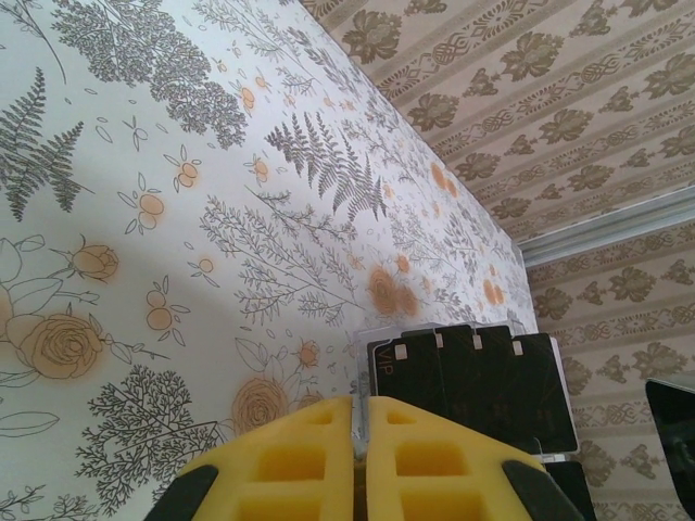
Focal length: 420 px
- In this picture, how far from the camera is the black credit cards at x=472, y=380?
- Approx. 308 mm
- which of the spot at pixel x=184, y=344 and the spot at pixel x=548, y=127 does the camera see from farther away
- The spot at pixel x=548, y=127
- is the spot at pixel x=33, y=73 more distant from the lens than the spot at pixel x=377, y=309
True or false?
- False
- How far back from the lens is the spot at pixel x=149, y=331?
- Approx. 201 mm
- Range to the spot at pixel x=415, y=350?
- Approx. 315 mm
- If you measured straight from the black credit cards at x=472, y=380 to the spot at pixel x=149, y=331 with a ruler, what would you get?
- Approx. 221 mm
- How far are the spot at pixel x=415, y=350 and the spot at pixel x=377, y=309 from each other?
- Approx. 59 mm
